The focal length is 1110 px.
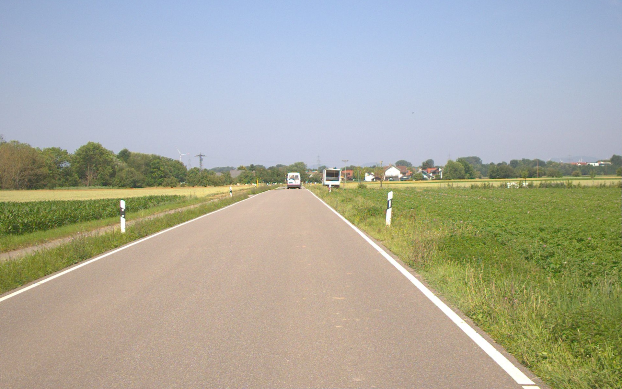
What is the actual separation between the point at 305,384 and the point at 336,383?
24cm

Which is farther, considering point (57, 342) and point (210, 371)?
point (57, 342)

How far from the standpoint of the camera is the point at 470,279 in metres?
14.3

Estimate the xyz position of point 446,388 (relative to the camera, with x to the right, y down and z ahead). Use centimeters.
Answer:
(99, 142, 799)

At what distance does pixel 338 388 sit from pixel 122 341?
3.19m

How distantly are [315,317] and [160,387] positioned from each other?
3994 mm

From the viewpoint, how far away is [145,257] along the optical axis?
20763mm

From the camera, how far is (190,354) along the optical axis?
9373mm

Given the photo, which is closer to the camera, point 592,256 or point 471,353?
point 471,353

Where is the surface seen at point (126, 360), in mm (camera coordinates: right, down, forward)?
(-1501, 1395, 9151)

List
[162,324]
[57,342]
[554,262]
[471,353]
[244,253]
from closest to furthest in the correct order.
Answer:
[471,353] → [57,342] → [162,324] → [554,262] → [244,253]

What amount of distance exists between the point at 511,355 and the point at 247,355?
2.22m

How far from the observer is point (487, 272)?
13.6m

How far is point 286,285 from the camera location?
14774 mm

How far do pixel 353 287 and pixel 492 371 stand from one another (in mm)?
6126

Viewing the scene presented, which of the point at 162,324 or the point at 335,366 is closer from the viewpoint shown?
the point at 335,366

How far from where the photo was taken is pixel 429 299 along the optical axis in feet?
44.0

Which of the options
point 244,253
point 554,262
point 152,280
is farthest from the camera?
point 244,253

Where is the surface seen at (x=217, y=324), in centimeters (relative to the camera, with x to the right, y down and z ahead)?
(-93, 134, 1121)

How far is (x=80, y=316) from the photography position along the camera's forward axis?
486 inches

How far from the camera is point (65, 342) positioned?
34.2 ft

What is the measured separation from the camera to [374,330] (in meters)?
10.8

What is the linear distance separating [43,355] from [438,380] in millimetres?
3486
